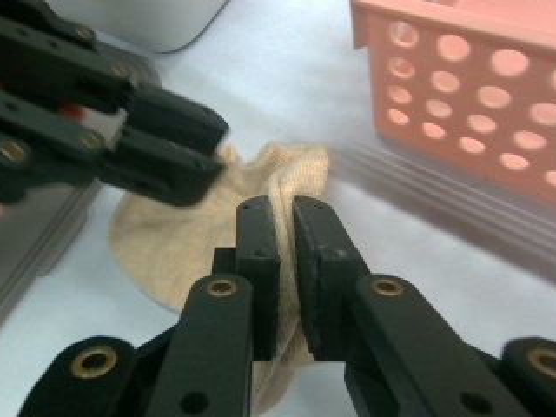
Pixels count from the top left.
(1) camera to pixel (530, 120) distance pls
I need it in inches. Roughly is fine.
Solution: 5in.
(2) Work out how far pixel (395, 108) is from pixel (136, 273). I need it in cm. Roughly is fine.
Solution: 13cm.
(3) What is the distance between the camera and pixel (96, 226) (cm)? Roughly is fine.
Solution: 20cm.
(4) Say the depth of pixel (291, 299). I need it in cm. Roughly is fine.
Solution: 9cm.
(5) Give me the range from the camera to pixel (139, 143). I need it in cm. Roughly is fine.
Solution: 12cm.
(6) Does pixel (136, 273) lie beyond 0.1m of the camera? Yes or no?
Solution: Yes.
